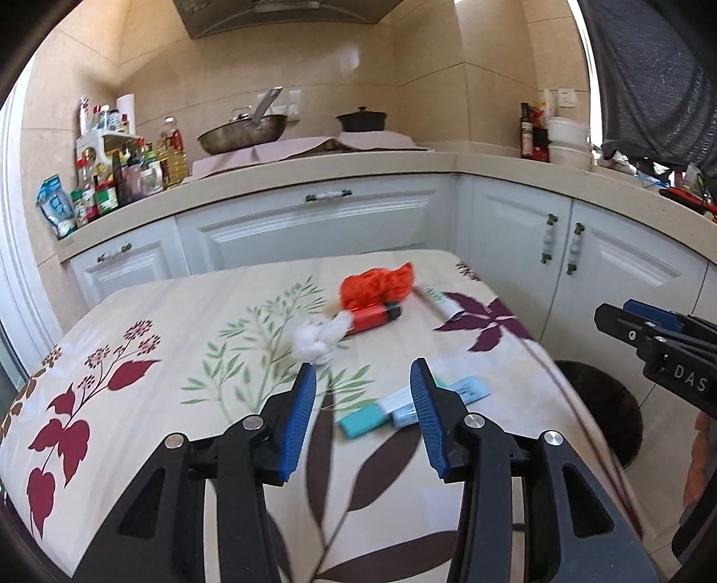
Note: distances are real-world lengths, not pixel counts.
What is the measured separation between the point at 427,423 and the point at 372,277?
0.707ft

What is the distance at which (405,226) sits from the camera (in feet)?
2.568

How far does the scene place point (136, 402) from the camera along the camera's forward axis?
0.193 m

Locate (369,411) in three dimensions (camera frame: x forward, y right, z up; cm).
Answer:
(18.3, 0.5, -7.8)

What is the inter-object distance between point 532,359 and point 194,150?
4.268 feet

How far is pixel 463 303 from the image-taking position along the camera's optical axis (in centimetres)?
31.8

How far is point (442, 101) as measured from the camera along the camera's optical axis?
0.823 m

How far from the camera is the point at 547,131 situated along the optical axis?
702 millimetres

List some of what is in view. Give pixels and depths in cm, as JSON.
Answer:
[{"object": "tablecloth", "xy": [134, 314], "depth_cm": 35.5}]

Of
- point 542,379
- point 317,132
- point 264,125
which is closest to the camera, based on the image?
point 542,379

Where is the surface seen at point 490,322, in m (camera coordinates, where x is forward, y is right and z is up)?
(0.281, 0.141, -0.023)

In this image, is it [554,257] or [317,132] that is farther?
[317,132]

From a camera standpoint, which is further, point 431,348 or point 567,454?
point 431,348

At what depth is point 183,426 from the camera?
0.582 ft

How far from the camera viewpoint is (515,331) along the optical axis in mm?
261

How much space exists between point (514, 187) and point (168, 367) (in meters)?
0.778

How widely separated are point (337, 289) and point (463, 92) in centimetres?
88.2

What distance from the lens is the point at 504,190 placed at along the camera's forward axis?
61.4 centimetres
